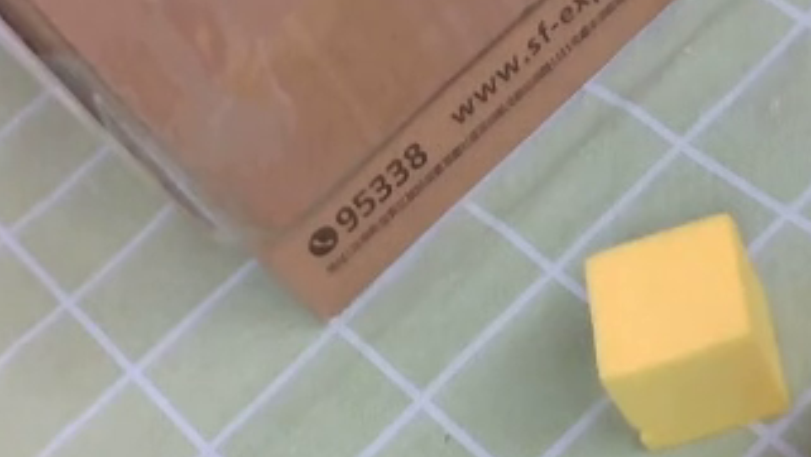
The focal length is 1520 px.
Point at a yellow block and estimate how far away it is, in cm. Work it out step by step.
Position in the image: (690, 372)
Edges: (652, 236), (711, 432)
Apparent span = √((711 - 652)² + (432 - 236)²) = 205 px
Actual span ≈ 4.7 cm
Distance from the camera = focal length · actual span / apparent span = 1520 · 4.7 / 205 = 34.8 cm
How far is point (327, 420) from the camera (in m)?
0.396
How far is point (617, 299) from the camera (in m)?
0.340
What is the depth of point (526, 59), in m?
0.400
